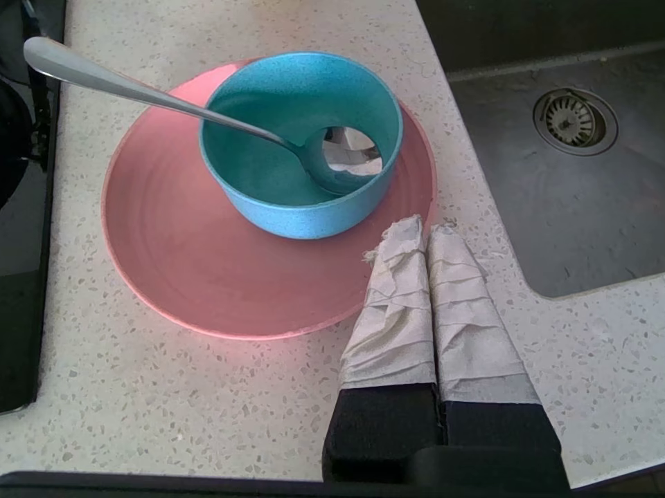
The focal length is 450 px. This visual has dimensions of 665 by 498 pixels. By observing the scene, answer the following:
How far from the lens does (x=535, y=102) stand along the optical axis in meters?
0.63

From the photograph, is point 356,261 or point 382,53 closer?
point 356,261

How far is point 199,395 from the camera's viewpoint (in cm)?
25.6

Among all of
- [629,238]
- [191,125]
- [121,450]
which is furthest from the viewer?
[629,238]

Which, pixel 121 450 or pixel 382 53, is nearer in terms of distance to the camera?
pixel 121 450

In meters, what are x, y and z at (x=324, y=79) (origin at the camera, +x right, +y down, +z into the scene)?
(-0.005, -0.110, 0.293)

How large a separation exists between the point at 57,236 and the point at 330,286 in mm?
182

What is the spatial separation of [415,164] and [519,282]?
0.10 m

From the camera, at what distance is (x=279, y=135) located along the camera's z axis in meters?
0.30

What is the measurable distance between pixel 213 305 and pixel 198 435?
70mm

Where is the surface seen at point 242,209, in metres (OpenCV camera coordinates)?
(-0.049, -0.022, 0.255)

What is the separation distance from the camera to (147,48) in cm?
37.3

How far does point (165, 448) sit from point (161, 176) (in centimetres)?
16.2

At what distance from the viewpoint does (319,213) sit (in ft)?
0.78

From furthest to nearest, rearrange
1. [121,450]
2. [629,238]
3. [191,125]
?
[629,238] → [191,125] → [121,450]

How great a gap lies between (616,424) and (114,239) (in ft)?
1.00

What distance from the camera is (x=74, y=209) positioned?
314 mm

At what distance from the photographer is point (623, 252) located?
0.51 m

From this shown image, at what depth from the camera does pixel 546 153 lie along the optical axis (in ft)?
1.92

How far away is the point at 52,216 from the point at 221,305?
14.3cm

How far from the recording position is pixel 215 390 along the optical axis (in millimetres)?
256

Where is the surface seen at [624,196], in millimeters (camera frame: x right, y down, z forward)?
(377, -69, 545)
